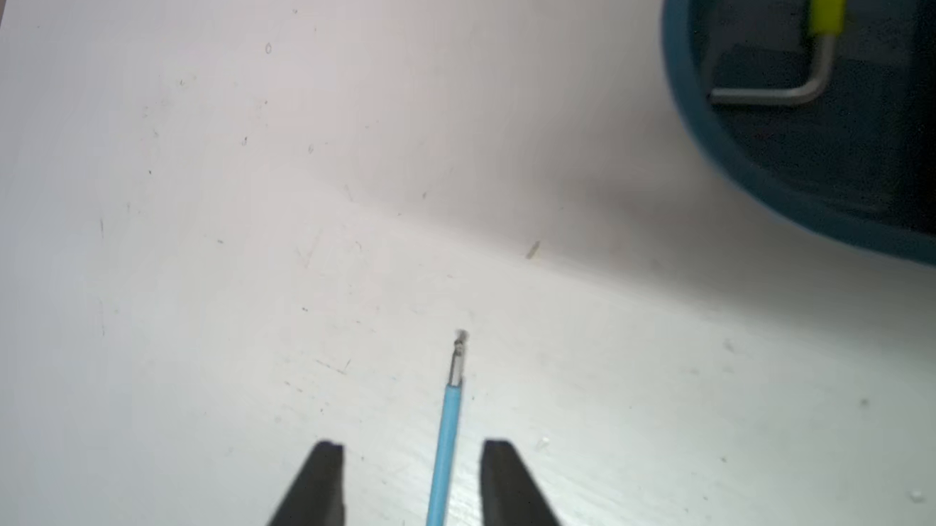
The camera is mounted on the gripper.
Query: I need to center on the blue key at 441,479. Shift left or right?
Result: right
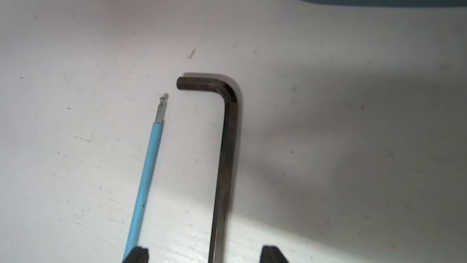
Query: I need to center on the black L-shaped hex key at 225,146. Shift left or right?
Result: right
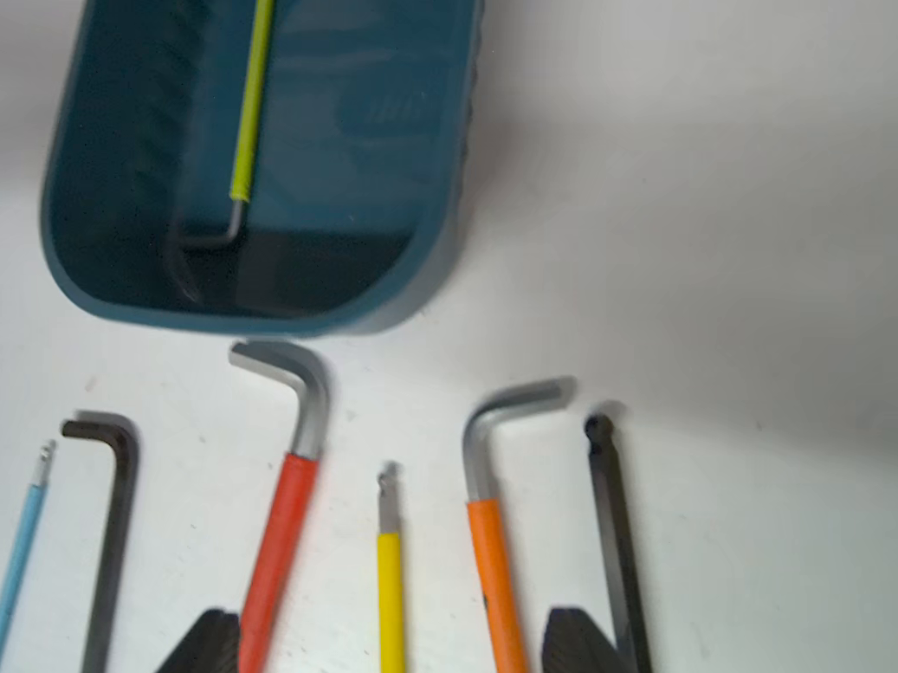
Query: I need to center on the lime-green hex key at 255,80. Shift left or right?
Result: left
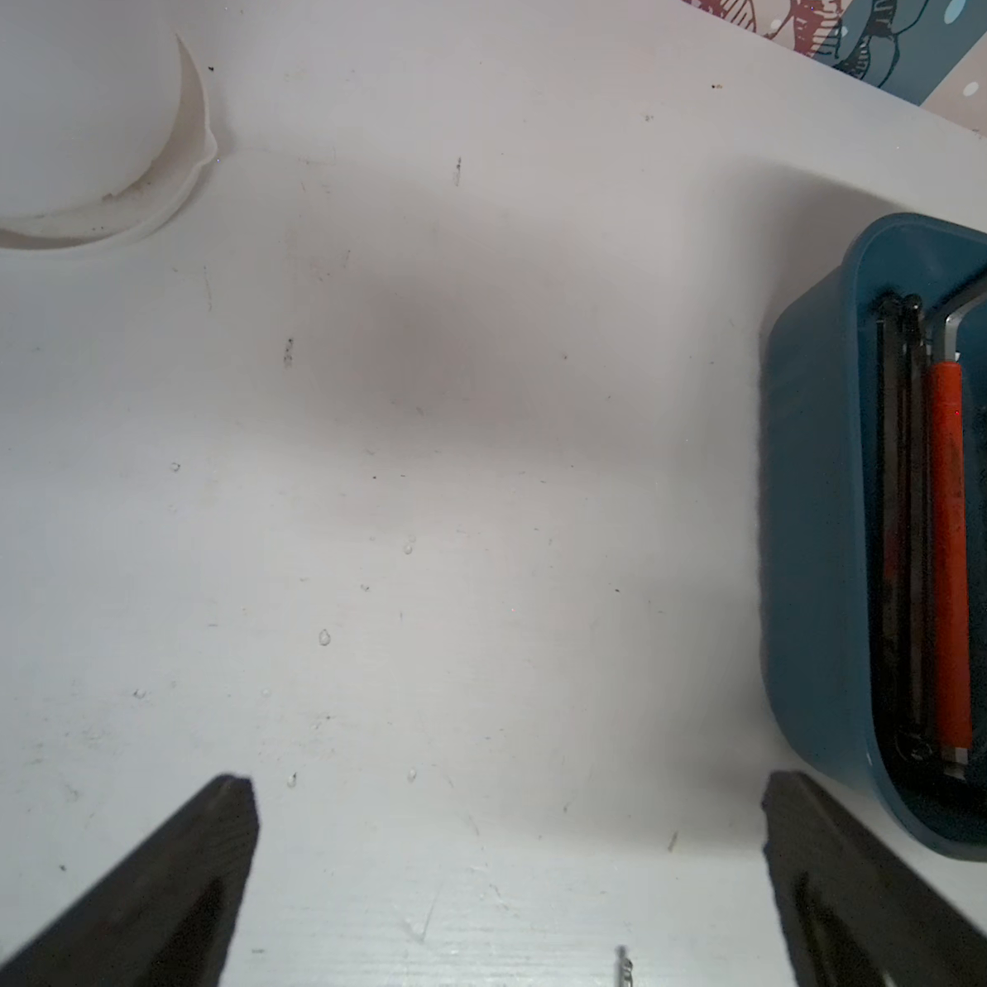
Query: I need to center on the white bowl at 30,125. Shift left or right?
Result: left
